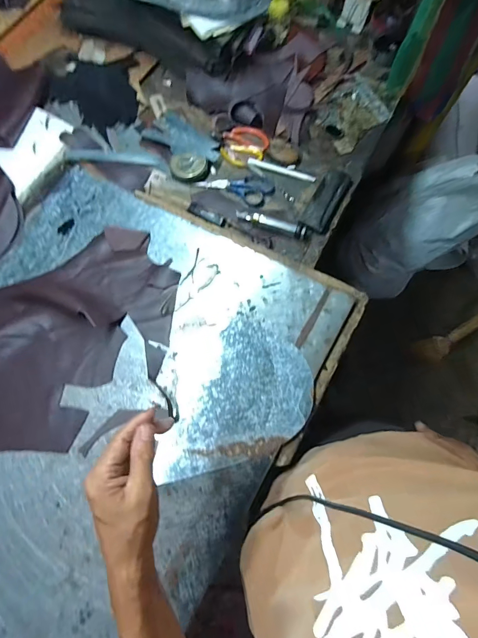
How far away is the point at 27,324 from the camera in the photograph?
0.61 meters

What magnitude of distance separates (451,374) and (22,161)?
1.58 meters

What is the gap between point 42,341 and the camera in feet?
1.96

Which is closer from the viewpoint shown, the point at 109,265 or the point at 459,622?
the point at 459,622

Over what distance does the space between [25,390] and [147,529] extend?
386mm

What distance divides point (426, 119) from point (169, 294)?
90.1 cm

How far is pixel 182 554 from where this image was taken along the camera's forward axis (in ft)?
1.61

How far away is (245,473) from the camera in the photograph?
520mm

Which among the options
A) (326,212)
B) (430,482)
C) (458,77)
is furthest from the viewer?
(458,77)

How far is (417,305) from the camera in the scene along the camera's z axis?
1.61 metres

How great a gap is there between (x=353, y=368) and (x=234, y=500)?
102.4 centimetres

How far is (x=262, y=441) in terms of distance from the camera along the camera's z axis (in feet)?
1.75

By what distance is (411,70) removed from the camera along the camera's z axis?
769 mm

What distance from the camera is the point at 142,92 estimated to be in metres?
0.80

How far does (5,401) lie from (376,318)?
128.2 cm

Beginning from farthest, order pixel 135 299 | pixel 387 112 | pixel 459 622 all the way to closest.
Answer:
1. pixel 387 112
2. pixel 135 299
3. pixel 459 622

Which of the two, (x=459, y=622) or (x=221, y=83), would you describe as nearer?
(x=459, y=622)

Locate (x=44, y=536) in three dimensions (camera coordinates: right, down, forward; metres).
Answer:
(-0.284, 0.318, 0.508)

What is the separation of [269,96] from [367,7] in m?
0.35

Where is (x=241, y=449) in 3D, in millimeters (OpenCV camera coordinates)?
(4, 199, 531)

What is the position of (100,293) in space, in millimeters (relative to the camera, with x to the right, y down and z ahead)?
(-247, -46, 619)

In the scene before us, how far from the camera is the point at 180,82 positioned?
2.700ft

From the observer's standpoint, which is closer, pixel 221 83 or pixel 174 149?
pixel 174 149
